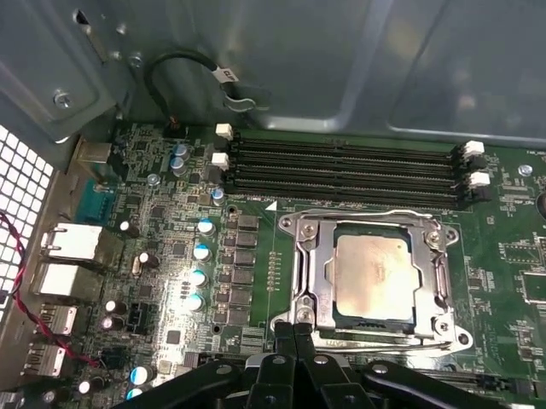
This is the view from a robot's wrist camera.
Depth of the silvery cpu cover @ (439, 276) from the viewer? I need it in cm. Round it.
18
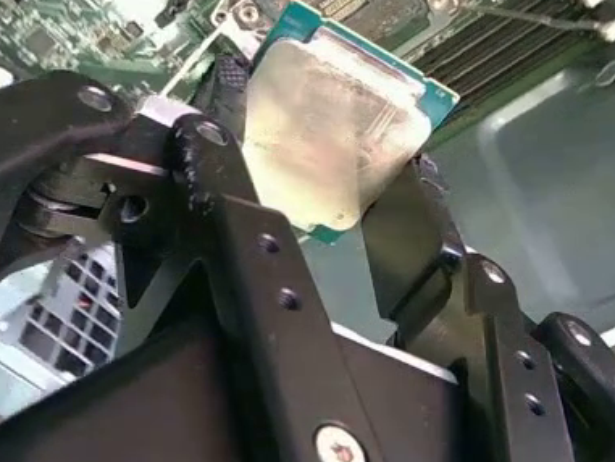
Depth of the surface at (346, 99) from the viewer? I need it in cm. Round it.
14
